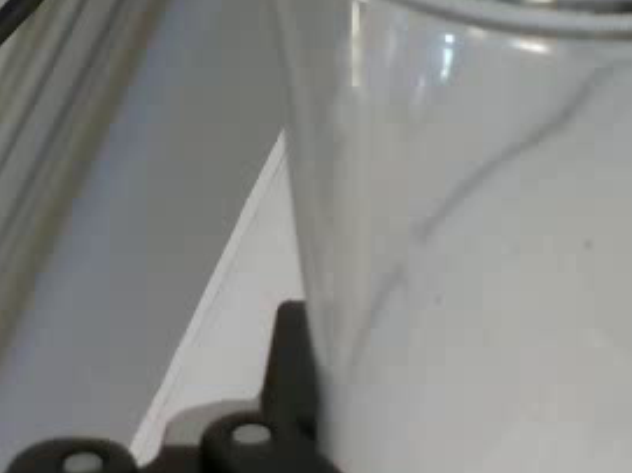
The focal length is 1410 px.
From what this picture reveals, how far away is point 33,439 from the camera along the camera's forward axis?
1053mm

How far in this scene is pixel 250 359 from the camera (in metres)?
0.889

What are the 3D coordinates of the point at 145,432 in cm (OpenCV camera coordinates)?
(-11.3, 13.0, 94.5)

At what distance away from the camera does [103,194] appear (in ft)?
3.617

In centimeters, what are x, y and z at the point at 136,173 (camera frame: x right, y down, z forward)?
(-13.8, -4.8, 107.6)

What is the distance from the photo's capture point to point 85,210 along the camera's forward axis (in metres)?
1.115

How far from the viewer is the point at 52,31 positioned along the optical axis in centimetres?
113.4

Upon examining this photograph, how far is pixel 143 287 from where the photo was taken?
1012mm

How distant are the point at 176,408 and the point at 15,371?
0.235 metres

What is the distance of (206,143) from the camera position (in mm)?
1013

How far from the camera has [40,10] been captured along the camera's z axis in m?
1.133

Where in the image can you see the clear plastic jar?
(574, 150)
